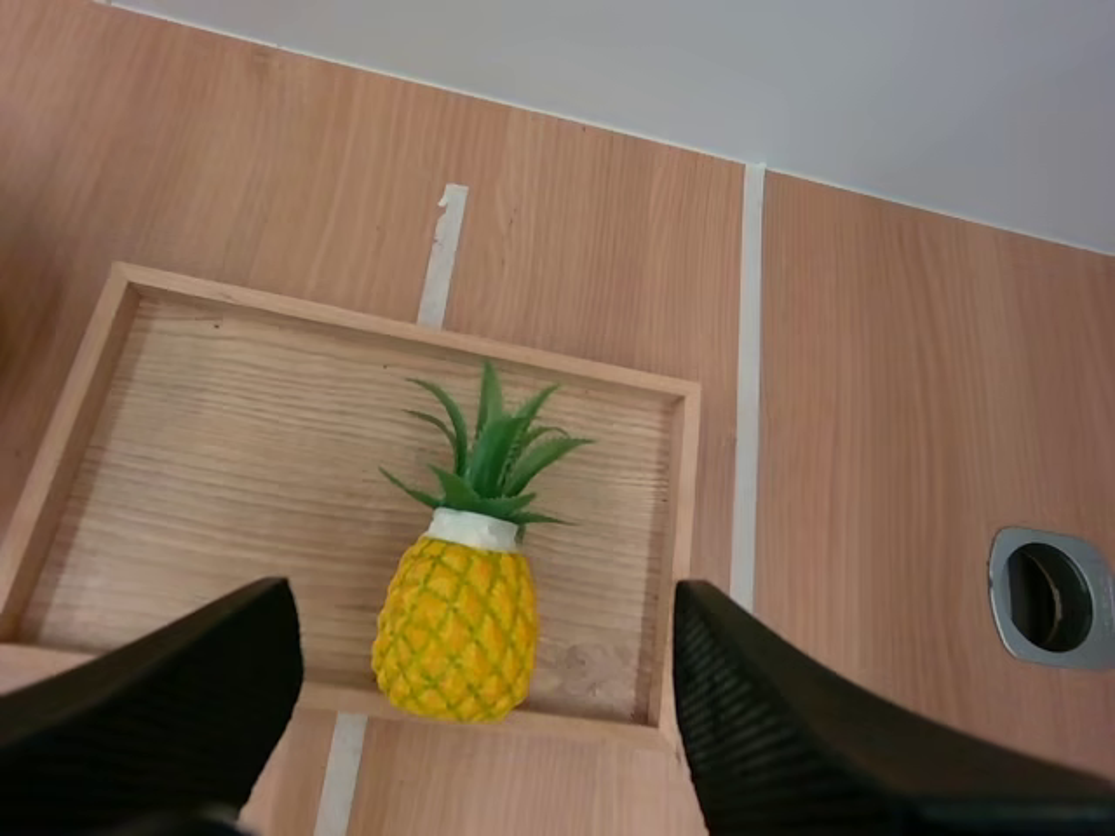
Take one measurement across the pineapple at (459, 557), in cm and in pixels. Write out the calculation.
Actual size ≈ 12.0 cm
Edges: (422, 715), (501, 386)
Size in pixels = √((501 - 422)² + (715 - 386)²) = 338 px
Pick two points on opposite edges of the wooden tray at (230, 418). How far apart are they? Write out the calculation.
Actual size ≈ 15.8 cm
Edges: (330, 706), (371, 318)
Size in pixels = √((371 - 330)² + (706 - 318)²) = 390 px
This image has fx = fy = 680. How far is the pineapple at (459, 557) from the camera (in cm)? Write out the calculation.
Distance from the camera = focal length × actual size / size in pixels = 680 × 12.0 / 338 = 24.1 cm
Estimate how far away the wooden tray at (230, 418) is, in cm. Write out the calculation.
Distance from the camera = focal length × actual size / size in pixels = 680 × 15.8 / 390 = 27.5 cm
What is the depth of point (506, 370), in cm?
31.2
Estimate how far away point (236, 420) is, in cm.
28.7
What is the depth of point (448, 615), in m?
0.23
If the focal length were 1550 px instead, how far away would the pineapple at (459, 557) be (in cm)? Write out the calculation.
Distance from the camera = focal length × actual size / size in pixels = 1550 × 12.0 / 338 = 55.0 cm
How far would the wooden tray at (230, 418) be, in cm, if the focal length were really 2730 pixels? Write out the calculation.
Distance from the camera = focal length × actual size / size in pixels = 2730 × 15.8 / 390 = 110.6 cm
